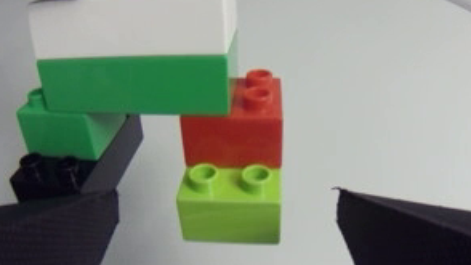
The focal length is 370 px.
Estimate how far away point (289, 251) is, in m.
0.266
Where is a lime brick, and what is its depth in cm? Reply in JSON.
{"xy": [231, 196], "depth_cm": 10.9}
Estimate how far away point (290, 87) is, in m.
0.384
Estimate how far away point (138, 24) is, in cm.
9.9
